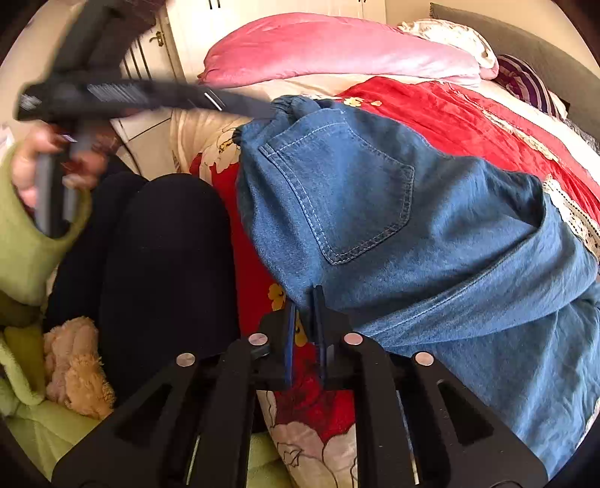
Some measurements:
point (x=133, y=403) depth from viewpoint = 1.5in
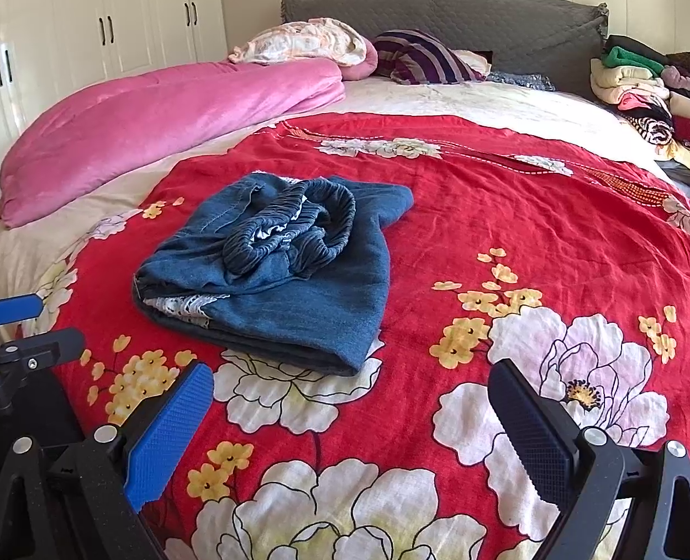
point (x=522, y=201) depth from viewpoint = 14.5in
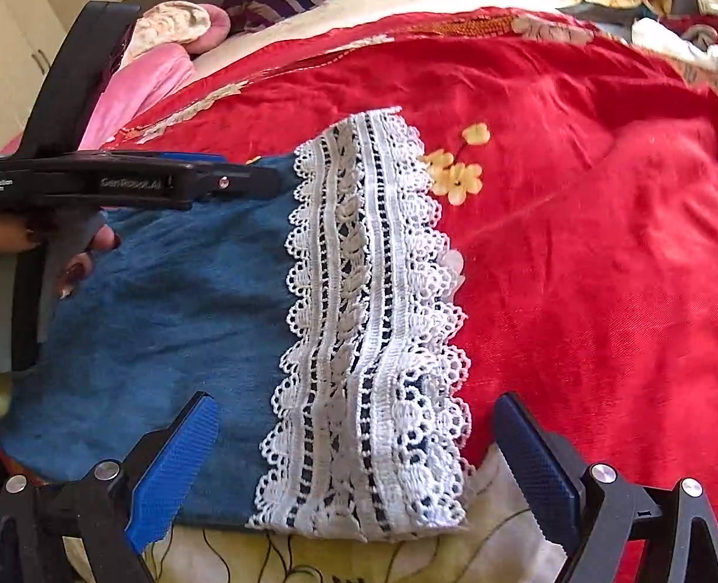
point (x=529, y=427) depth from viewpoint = 3.4in
